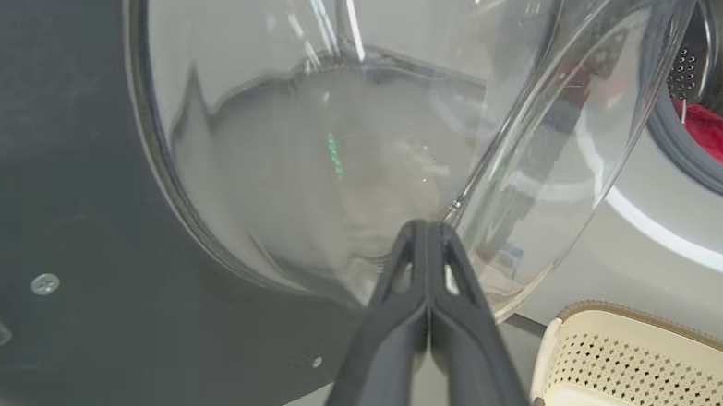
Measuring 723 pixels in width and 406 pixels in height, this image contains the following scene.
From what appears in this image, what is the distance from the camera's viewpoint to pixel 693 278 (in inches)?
18.79

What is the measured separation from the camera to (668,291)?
1.653 ft

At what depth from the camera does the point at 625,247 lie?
20.20 inches

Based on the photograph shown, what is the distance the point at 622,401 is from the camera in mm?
514

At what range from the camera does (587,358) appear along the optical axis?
1.786 ft

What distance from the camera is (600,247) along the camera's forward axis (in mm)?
534

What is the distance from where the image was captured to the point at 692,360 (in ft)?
1.593

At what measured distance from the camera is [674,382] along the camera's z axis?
0.506 m

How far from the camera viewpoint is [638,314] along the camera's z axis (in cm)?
50.3

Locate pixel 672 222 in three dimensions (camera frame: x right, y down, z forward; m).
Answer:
(0.351, 0.024, 0.462)

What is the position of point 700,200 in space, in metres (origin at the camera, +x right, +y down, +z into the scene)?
(0.366, -0.002, 0.436)

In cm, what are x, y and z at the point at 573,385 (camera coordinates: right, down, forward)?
(26.0, 22.6, 52.5)
